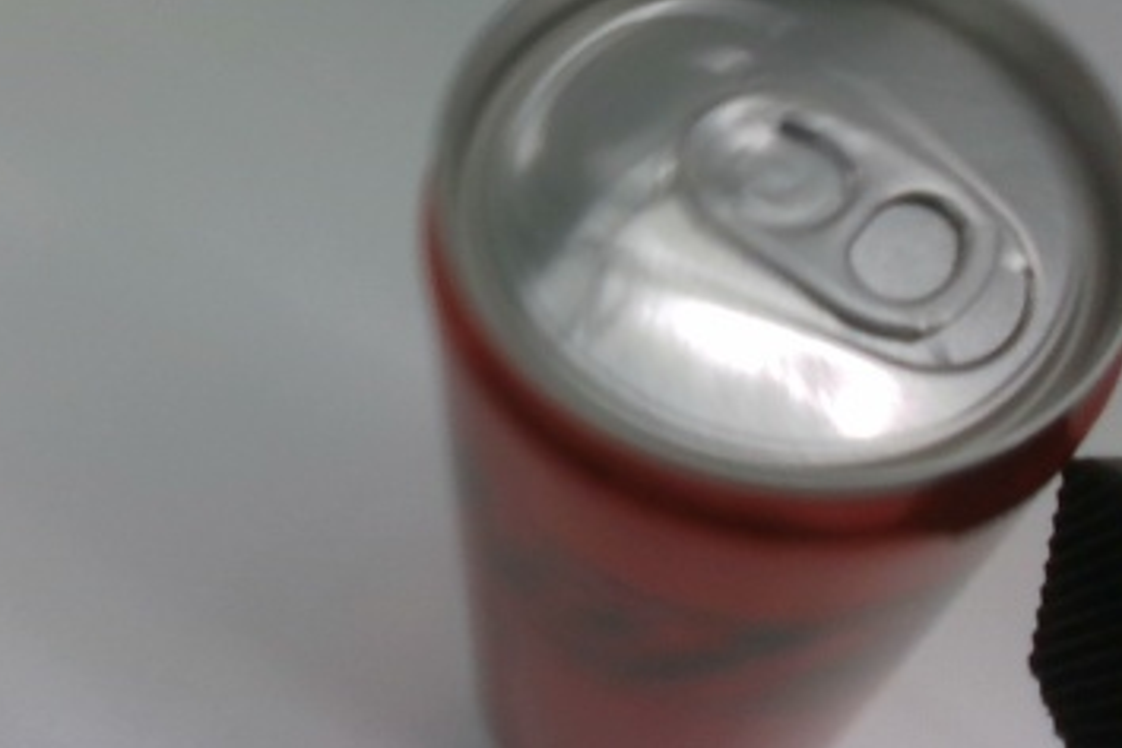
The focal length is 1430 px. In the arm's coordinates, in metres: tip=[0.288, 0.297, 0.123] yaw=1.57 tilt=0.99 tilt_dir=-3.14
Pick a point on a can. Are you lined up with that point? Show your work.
Can: at (787, 318)
Where the gripper would land if lowered straight down: below the picture
Offset right in the picture: about 0.033 m
Offset up in the picture: about 0.032 m
Picture right, in the arm's axes = (cos(yaw), sin(yaw)) = (cos(1.57), sin(1.57)) = (0.001, 1.000)
Picture up, in the arm's axes = (-sin(yaw), cos(yaw)) = (-1.000, 0.001)
Move = offset right * picture right + offset up * picture up = 0.033 * (0.001, 1.000) + 0.032 * (-1.000, 0.001) = (-0.032, 0.033) m
Goal = tip + move = (0.288, 0.297) + (-0.032, 0.033) = (0.256, 0.330) m
Length of the move = sqrt((-0.032)^2 + 0.033^2) = 0.046 m
Lined up (within 0.02 m)? 0.046 >= 0.02, so no
